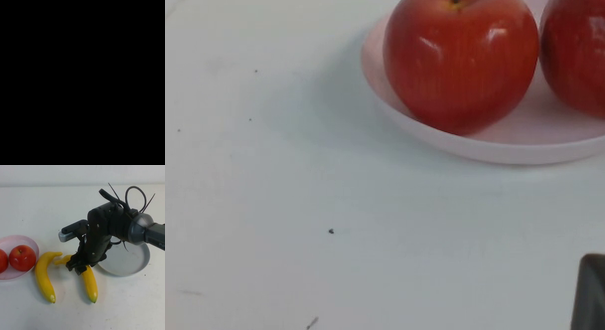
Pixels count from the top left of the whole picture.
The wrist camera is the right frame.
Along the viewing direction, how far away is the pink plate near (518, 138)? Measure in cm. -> I'd say 32.6 centimetres.
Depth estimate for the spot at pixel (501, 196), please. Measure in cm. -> Roughly 29.6 centimetres.
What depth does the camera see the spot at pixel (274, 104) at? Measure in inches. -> About 14.5 inches from the camera.
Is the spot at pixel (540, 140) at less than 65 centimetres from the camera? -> yep
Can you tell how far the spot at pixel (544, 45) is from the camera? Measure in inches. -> The camera is 12.2 inches from the spot at pixel (544, 45).
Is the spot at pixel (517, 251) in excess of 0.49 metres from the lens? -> nope
